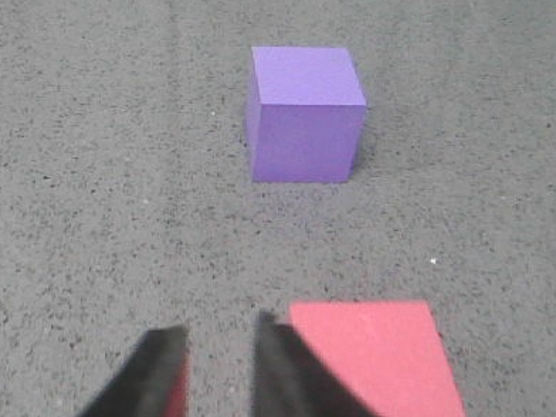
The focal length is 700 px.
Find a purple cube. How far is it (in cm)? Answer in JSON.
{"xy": [307, 107], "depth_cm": 38.7}
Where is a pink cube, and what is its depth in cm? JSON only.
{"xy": [382, 348], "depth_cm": 27.4}
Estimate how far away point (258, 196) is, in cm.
41.8
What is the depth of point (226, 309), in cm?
35.8
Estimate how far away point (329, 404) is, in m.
0.08
